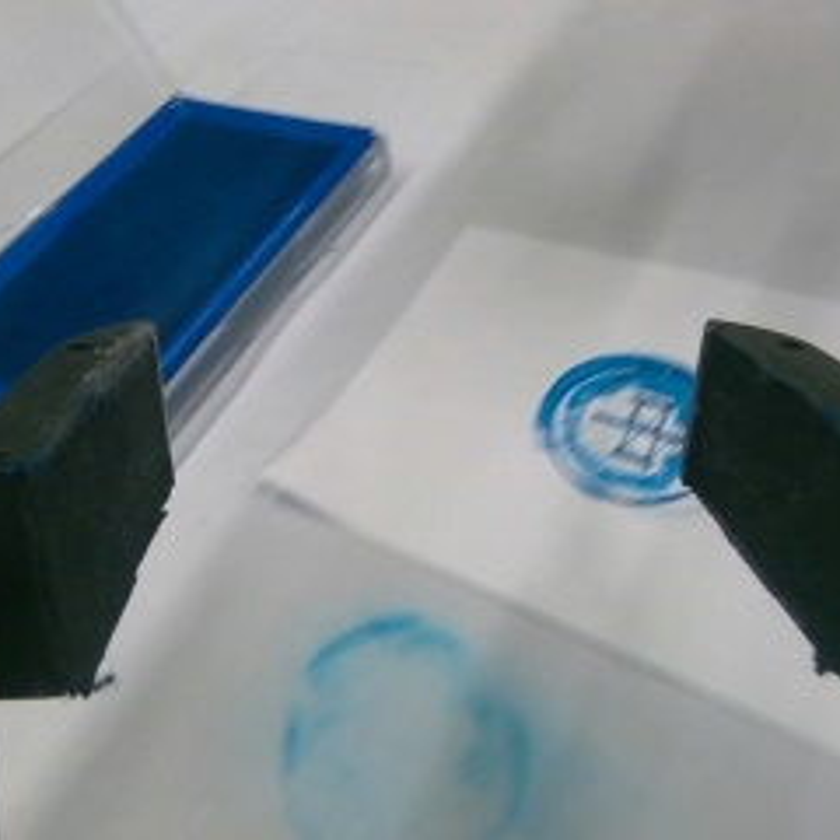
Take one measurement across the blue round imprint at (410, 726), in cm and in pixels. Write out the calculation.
Real span ≈ 4.5 cm
Opposite edges: (288, 726), (523, 726)
Span in the image = 523 - 288 = 235 px
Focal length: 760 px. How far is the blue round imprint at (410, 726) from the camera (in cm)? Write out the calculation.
Depth = focal length × real span / span in the image = 760 × 4.5 / 235 = 14.6 cm
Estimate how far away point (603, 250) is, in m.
0.212
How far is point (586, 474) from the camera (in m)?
0.170
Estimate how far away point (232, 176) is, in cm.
23.8
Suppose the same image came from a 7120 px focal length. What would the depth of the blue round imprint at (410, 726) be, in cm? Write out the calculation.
Depth = focal length × real span / span in the image = 7120 × 4.5 / 235 = 136.3 cm
